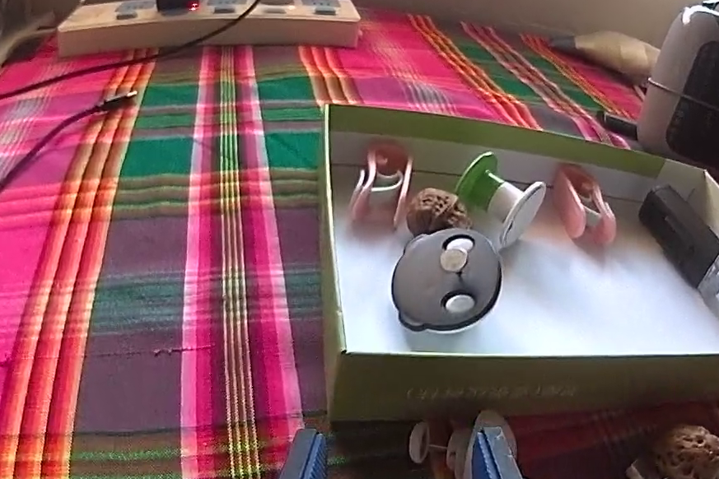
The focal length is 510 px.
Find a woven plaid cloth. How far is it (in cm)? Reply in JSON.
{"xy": [110, 361], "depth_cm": 15.3}
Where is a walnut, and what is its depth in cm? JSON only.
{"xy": [436, 208], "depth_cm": 19.8}
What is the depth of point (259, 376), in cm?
16.2
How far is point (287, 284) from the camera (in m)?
0.191
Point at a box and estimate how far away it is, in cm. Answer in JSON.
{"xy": [586, 327], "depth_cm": 20.5}
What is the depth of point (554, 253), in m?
0.234
